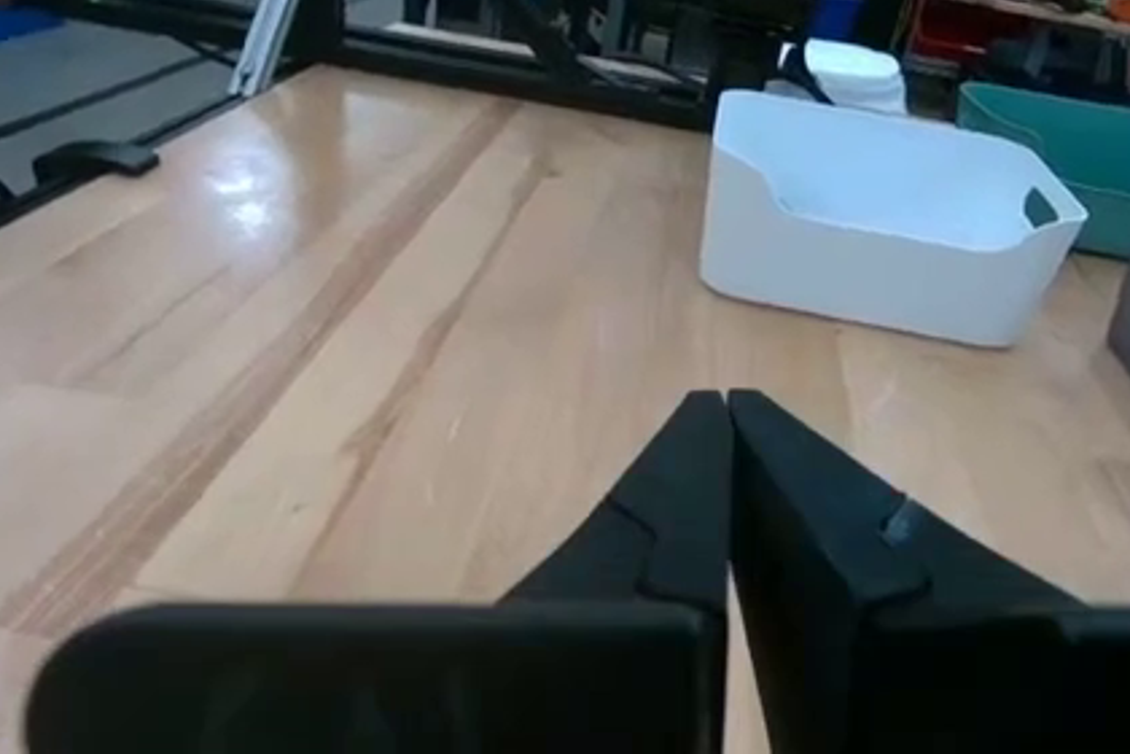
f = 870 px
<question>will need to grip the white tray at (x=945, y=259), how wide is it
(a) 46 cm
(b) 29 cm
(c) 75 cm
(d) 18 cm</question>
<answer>(d) 18 cm</answer>
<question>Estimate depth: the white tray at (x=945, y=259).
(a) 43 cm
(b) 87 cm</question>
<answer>(a) 43 cm</answer>
